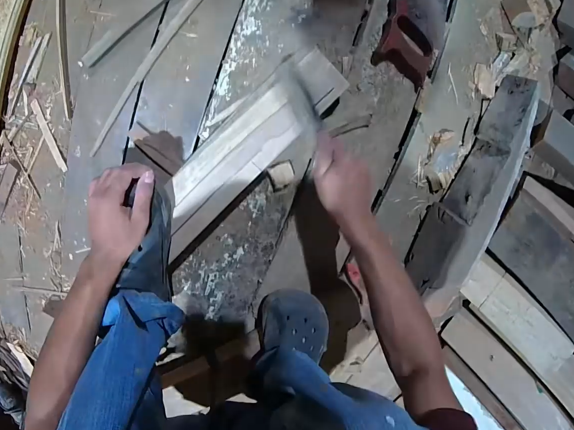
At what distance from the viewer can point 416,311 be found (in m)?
0.344

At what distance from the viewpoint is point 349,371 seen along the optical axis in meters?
0.706

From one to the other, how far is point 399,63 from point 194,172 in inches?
14.20

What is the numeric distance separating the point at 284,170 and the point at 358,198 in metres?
0.139

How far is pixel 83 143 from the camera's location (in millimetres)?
410

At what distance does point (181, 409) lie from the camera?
0.483 metres

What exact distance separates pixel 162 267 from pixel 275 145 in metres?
0.231

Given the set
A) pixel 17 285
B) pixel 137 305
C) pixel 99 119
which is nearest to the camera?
pixel 137 305

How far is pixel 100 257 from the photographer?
30.2 centimetres

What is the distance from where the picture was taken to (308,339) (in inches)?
19.74

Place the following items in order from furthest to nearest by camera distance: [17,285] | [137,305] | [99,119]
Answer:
1. [17,285]
2. [99,119]
3. [137,305]

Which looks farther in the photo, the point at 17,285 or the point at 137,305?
the point at 17,285

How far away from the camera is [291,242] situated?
54.3 centimetres

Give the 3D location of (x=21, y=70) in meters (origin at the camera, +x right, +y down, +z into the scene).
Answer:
(-0.430, -0.255, 0.328)

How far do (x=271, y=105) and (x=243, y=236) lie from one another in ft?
0.757

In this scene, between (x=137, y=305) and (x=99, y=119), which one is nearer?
(x=137, y=305)

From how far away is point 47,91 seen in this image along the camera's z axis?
35.8 cm

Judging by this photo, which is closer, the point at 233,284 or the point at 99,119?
the point at 99,119

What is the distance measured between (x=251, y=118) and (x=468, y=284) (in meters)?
0.588

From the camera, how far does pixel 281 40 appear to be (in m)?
0.403

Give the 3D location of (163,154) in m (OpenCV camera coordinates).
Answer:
(-0.186, -0.093, 0.438)

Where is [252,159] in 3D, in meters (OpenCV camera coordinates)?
(-0.046, -0.077, 0.419)

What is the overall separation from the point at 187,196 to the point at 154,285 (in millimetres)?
132
